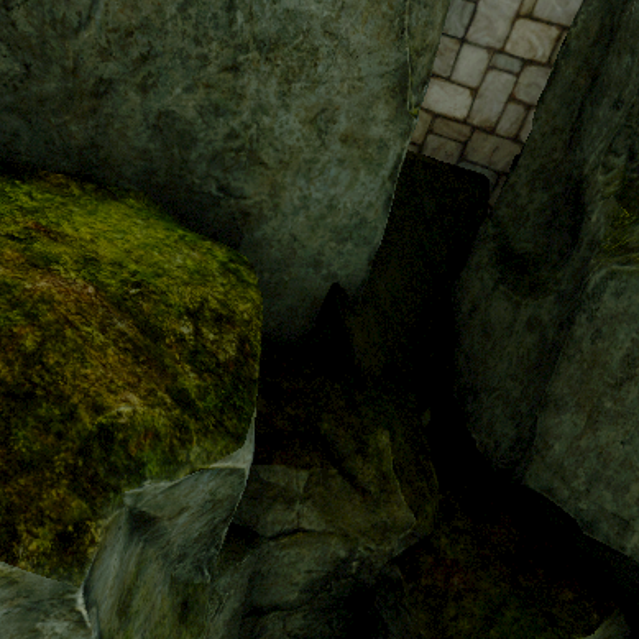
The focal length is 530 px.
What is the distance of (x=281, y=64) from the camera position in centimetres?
282

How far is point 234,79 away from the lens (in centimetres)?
278

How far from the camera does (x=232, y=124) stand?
9.43 ft

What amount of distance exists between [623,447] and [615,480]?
189mm

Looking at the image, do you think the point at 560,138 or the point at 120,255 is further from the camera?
the point at 560,138

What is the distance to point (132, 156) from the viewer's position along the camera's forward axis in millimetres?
2870

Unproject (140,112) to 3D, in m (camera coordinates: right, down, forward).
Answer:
(-0.96, -1.10, 2.77)

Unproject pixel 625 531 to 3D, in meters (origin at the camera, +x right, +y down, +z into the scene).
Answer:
(1.62, 1.13, 2.85)

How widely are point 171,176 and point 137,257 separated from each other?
27.3 inches

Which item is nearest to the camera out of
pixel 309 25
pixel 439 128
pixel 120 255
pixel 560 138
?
pixel 120 255

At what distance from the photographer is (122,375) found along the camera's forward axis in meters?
1.91

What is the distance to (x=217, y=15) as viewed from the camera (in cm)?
264

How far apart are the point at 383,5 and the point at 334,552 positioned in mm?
3274

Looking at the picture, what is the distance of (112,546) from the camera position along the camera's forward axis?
5.56 feet

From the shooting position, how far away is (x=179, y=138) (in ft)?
9.38

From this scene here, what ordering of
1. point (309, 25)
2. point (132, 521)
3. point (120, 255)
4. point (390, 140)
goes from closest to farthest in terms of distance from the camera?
point (132, 521) < point (120, 255) < point (309, 25) < point (390, 140)

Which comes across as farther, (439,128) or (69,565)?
(439,128)

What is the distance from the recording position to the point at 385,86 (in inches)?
121

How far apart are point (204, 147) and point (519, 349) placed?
2555mm

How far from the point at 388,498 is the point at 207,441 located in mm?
1838

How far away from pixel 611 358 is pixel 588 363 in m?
0.15

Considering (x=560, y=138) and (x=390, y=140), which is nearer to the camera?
(x=390, y=140)

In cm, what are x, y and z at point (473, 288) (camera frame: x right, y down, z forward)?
(127, -26, 439)
